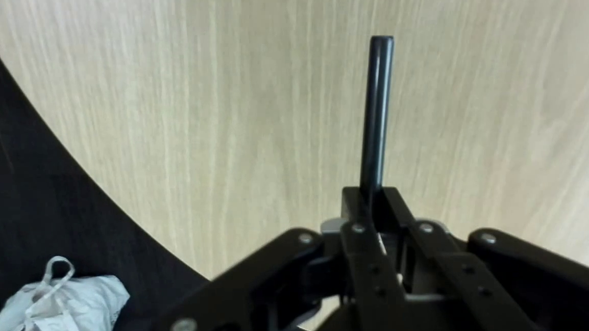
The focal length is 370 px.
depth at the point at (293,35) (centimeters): 23.7
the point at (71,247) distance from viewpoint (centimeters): 125.2
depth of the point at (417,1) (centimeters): 22.9
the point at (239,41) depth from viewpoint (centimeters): 23.8
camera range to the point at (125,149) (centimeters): 26.9
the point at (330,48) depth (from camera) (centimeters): 24.2
